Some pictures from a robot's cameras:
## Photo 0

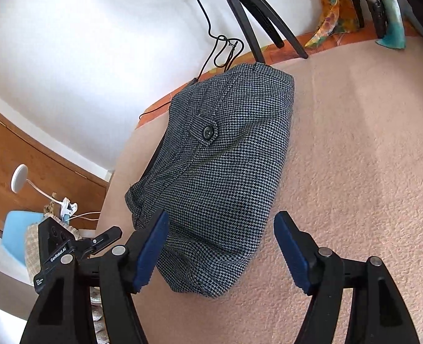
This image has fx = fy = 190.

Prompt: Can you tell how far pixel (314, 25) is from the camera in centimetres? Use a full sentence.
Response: Relative to the camera, pixel (314, 25) sits at a depth of 23.9 centimeters.

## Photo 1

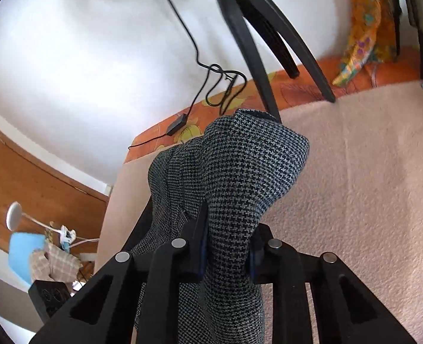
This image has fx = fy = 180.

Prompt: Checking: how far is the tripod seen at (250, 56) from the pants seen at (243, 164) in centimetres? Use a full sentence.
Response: As the crow flies, the tripod seen at (250, 56) to the pants seen at (243, 164) is 10.5 centimeters.

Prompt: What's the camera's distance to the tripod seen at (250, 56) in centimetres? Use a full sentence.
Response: The depth of the tripod seen at (250, 56) is 13.5 centimeters.

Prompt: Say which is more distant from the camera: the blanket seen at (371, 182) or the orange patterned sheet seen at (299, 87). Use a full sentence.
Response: Of the blanket seen at (371, 182) and the orange patterned sheet seen at (299, 87), the more distant from the viewpoint is the orange patterned sheet.

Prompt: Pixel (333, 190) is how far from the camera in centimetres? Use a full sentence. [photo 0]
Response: Pixel (333, 190) lies at roughly 14.5 centimeters from the camera.

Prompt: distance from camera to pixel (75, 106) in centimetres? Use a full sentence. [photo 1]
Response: The camera is separated from pixel (75, 106) by 43.8 centimeters.

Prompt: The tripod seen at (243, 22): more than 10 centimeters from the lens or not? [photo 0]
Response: Yep.

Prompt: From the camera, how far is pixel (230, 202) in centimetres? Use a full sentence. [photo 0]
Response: Pixel (230, 202) sits 16.6 centimeters from the camera.

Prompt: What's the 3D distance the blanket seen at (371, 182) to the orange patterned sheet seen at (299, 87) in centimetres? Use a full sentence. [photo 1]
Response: The segment joining the blanket seen at (371, 182) and the orange patterned sheet seen at (299, 87) has a length of 15.2 centimeters.

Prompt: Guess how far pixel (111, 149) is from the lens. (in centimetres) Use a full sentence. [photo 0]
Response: Relative to the camera, pixel (111, 149) sits at a depth of 108.0 centimeters.

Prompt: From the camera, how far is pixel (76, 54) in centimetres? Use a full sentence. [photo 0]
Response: In camera coordinates, pixel (76, 54) has a depth of 40.7 centimeters.

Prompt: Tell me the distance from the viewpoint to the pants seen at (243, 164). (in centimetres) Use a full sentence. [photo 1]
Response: The estimated depth of the pants seen at (243, 164) from the camera is 9.6 centimeters.

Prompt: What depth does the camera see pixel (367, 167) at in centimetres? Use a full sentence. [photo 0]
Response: Pixel (367, 167) is at a depth of 12.9 centimeters.

